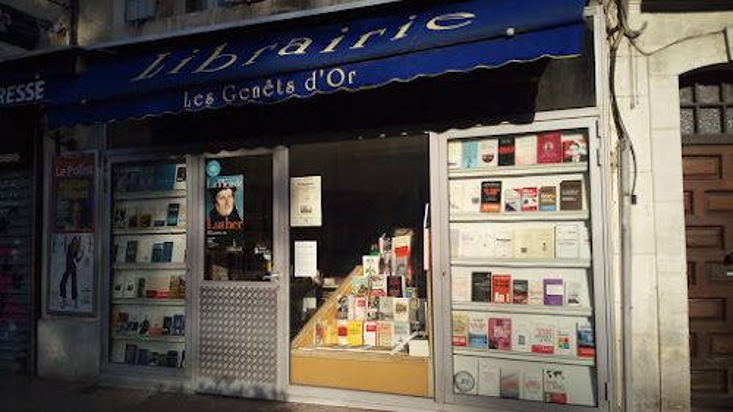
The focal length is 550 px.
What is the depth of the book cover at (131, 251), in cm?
640.8
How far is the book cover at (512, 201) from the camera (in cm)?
494.1
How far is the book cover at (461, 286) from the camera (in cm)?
499.6
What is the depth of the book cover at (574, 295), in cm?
470.3
